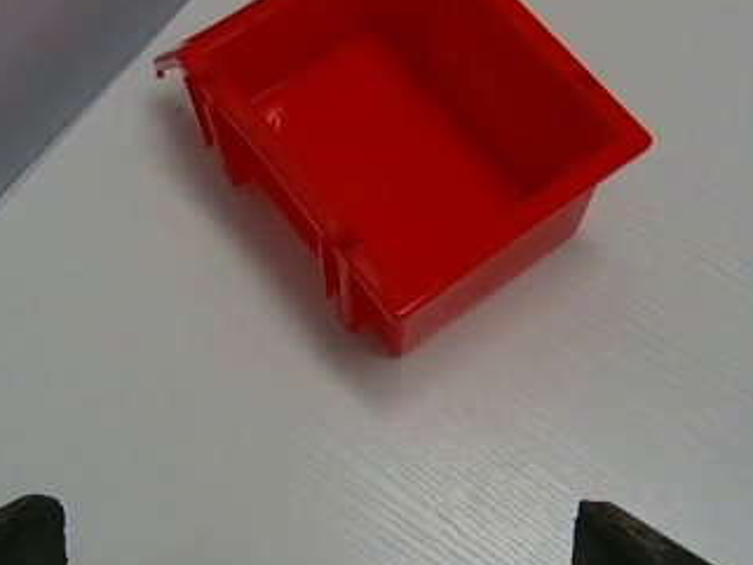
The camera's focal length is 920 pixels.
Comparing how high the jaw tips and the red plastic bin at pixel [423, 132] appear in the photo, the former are lower.
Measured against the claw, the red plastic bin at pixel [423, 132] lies right.
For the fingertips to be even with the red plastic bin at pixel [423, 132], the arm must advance 11 inches.
